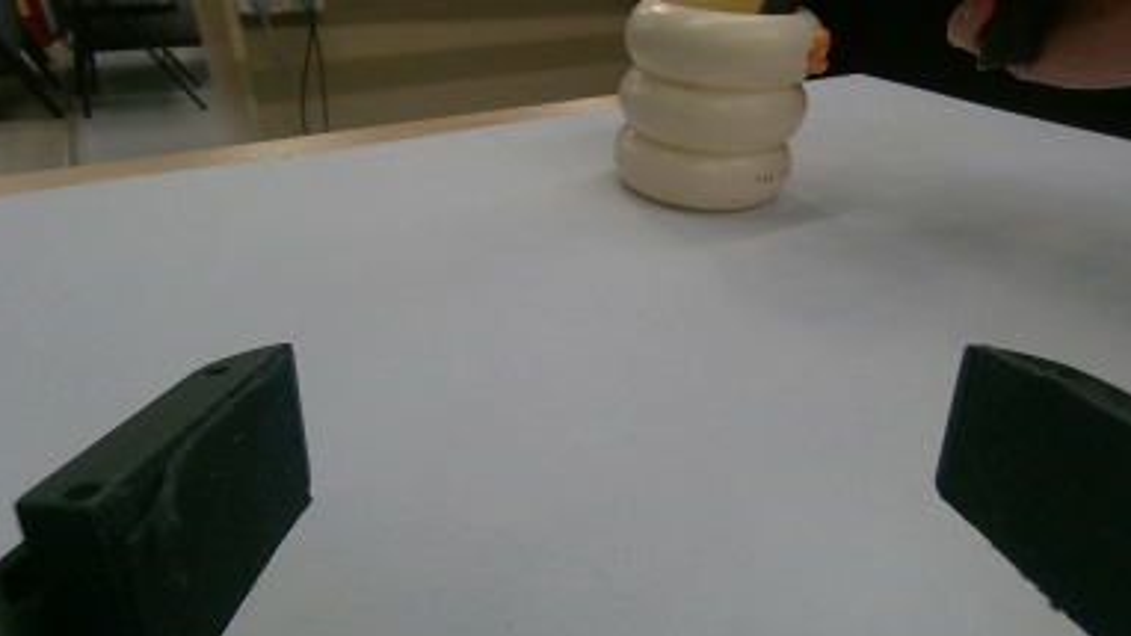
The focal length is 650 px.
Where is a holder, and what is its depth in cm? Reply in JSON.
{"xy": [712, 113], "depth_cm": 32.4}
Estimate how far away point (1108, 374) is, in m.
0.251
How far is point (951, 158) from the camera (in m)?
0.465
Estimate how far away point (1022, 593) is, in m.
0.167
